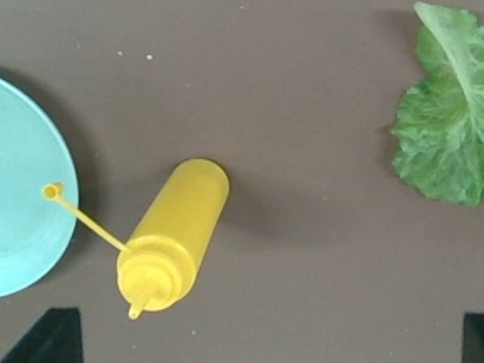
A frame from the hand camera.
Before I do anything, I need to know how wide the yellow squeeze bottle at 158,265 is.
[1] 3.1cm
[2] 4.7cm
[2] 4.7cm

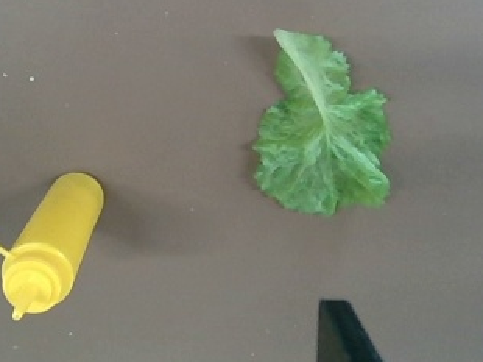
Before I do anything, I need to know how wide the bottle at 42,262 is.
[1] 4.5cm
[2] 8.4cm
[1] 4.5cm

